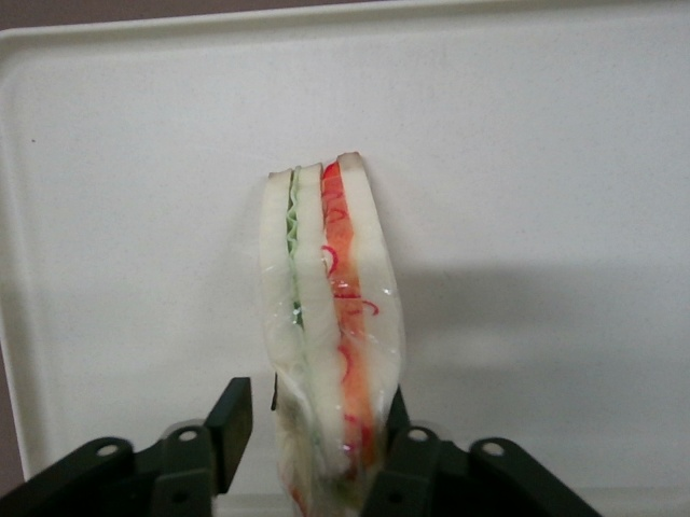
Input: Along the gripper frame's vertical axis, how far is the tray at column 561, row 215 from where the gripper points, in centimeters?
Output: 6.8 up
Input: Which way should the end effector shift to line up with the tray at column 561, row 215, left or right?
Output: right
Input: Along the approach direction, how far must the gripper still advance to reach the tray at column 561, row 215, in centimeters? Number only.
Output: 5.3
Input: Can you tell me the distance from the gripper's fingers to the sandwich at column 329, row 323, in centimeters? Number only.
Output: 4.1
